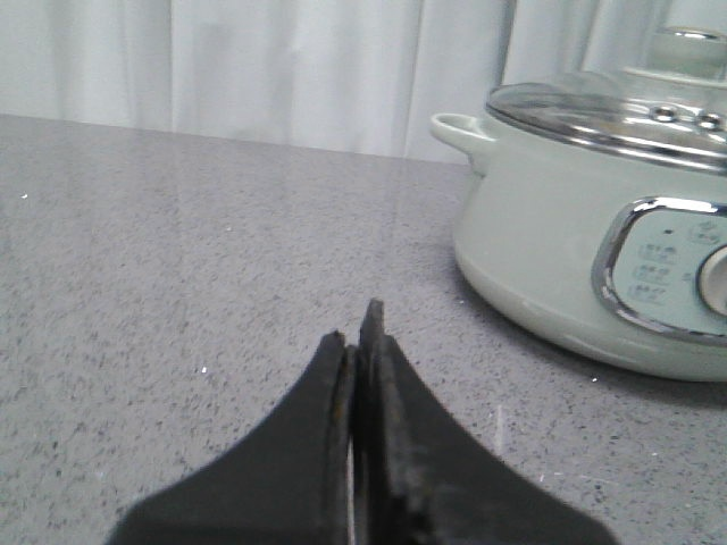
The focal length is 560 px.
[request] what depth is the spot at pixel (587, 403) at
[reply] Somewhere near 30.8 centimetres.
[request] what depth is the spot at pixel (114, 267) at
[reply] Somewhere near 39.5 centimetres.
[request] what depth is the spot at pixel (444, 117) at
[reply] Somewhere near 40.1 centimetres.
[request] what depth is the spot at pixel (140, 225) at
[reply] Somewhere near 46.6 centimetres.
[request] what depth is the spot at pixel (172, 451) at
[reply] Somewhere near 24.5 centimetres.
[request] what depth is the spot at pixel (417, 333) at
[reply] Somewhere near 35.7 centimetres.
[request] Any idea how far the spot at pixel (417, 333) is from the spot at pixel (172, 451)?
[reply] Close to 16.6 centimetres.
